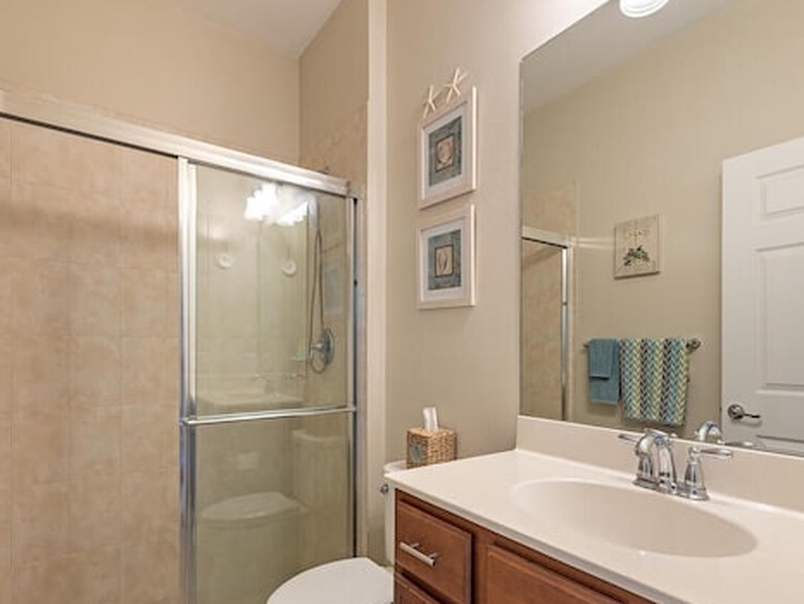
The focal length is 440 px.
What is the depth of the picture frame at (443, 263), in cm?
157.7
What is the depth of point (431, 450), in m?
1.539
